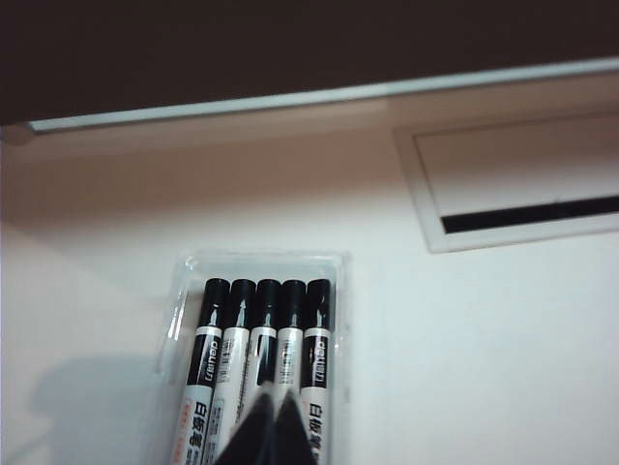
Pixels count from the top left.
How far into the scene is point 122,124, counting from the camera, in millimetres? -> Roughly 361 millimetres from the viewpoint.
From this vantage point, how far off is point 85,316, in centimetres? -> Roughly 27.2 centimetres from the viewpoint.
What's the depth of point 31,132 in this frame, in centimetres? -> Somewhere near 35.5 centimetres.
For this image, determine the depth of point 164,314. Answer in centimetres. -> 27.1 centimetres or so.
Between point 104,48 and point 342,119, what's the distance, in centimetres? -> ~17.6 centimetres
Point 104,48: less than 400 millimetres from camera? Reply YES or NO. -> YES
